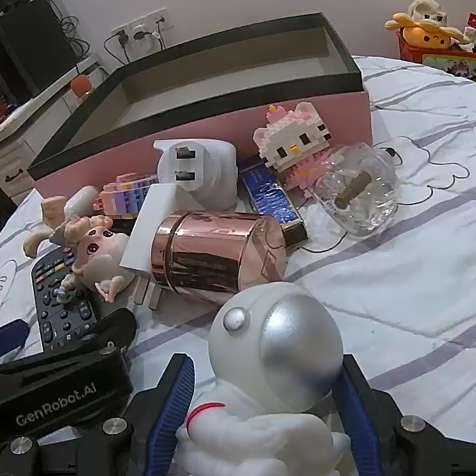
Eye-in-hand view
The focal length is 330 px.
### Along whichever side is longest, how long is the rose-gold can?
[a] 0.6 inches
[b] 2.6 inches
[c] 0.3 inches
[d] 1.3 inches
b

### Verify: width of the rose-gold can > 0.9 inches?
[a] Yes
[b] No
a

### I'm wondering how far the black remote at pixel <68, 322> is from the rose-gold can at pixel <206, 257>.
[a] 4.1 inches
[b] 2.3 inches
a

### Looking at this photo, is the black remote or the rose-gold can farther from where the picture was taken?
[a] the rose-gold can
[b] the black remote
b

